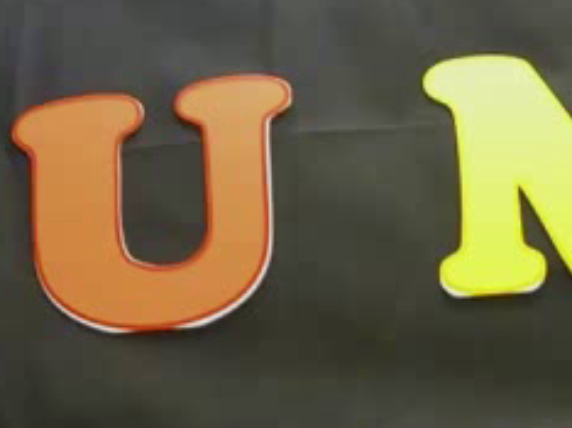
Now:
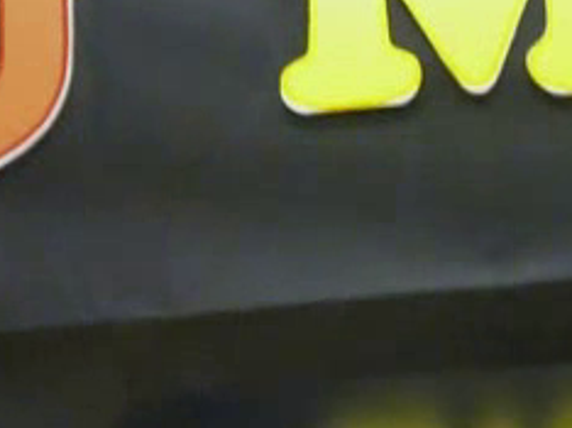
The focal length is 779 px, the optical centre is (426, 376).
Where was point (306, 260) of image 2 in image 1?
[459, 408]
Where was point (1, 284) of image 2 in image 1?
[204, 417]
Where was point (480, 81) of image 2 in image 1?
out of view
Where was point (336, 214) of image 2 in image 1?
[482, 374]
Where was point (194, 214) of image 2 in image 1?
[373, 370]
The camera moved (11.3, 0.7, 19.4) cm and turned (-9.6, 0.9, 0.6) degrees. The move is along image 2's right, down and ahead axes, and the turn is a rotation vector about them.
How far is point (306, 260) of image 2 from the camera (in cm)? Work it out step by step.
Match in image 1: (459, 408)
Lens distortion: too large to triangulate
Depth ≈ 58.5 cm
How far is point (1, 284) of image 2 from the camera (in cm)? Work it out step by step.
Match in image 1: (204, 417)
Lens distortion: too large to triangulate
Depth ≈ 57.2 cm
